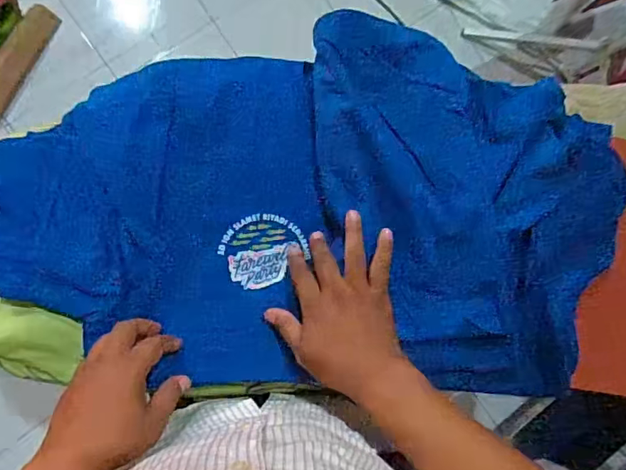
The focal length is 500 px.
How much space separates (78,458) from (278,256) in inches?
10.82

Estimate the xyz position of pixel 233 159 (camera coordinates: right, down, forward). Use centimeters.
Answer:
(-8.8, -8.1, 54.9)

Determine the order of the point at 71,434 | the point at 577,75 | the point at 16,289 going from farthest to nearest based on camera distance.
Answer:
the point at 577,75
the point at 16,289
the point at 71,434

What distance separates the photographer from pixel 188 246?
0.53 m

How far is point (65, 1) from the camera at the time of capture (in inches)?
47.63

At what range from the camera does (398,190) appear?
21.85 inches

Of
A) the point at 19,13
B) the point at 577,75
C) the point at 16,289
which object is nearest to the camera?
the point at 16,289

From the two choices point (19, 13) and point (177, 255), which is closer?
point (177, 255)

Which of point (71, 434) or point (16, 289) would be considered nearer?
point (71, 434)

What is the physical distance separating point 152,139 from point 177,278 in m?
0.15

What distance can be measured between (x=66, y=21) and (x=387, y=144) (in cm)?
102.2

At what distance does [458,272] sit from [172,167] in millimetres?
328

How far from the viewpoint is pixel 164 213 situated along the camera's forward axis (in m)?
0.53

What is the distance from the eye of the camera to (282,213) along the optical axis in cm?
55.4

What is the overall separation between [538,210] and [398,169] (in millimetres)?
155

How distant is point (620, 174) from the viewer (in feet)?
1.93

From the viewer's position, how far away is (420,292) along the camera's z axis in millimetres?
553

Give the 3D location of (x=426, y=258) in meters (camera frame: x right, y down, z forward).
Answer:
(0.124, 0.027, 0.555)

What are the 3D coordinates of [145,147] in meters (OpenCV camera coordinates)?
(-0.177, -0.092, 0.524)

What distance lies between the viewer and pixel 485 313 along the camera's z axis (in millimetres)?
549

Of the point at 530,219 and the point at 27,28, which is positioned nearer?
the point at 530,219

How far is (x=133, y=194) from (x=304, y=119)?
20.3cm

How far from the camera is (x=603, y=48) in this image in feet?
4.42
